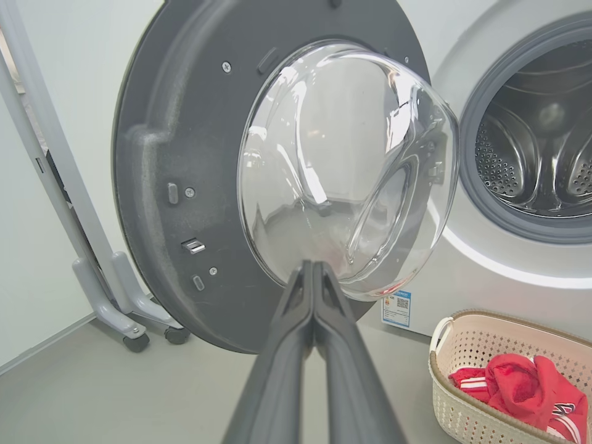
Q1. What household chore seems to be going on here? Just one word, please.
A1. Laundry

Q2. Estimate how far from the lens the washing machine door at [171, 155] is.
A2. Around 23.1 centimeters.

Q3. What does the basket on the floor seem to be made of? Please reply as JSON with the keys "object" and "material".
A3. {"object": "basket", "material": "plastic"}

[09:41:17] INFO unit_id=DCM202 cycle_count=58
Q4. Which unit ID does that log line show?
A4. Unit ID DCM202

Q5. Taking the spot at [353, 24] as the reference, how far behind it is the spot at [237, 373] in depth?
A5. Around 28.8 centimeters.

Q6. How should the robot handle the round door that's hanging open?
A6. Swing it gently by its rim on the hinge, without forcing it or knocking the clear bowl.

